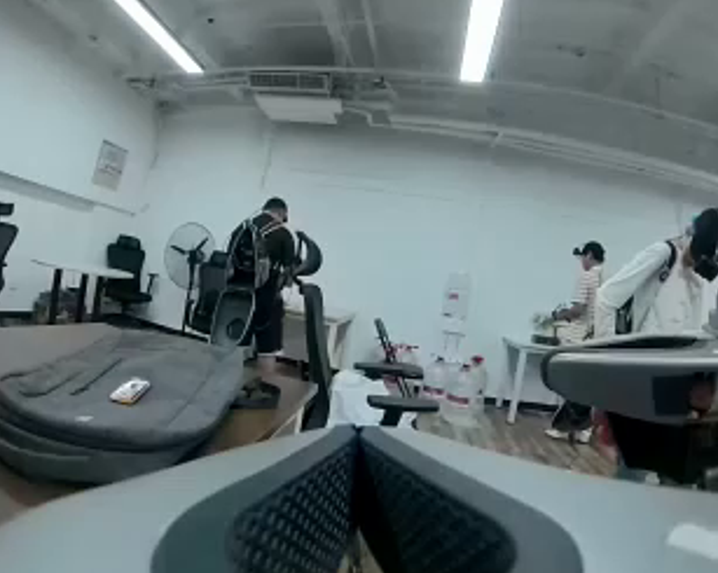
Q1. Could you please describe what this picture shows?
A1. It shows a white-walled room with several people, office chairs, tables, a standing fan, large clear bottles on the floor and a grey bag in the foreground, with the gripper at the bottom edge.

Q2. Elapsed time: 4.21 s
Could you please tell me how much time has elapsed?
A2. The elapsed time is 4.21 seconds.

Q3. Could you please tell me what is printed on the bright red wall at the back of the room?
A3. The back wall is white, not red.

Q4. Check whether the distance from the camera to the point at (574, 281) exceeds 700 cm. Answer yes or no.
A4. no

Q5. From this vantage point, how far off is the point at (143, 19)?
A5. 201 cm

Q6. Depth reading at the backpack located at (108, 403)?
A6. 46 cm

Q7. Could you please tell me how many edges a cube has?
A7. A cube has twelve edges.

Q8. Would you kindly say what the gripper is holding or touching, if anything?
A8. The gripper doesn't appear to be holding anything.

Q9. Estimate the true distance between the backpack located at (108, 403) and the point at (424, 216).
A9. 355 cm

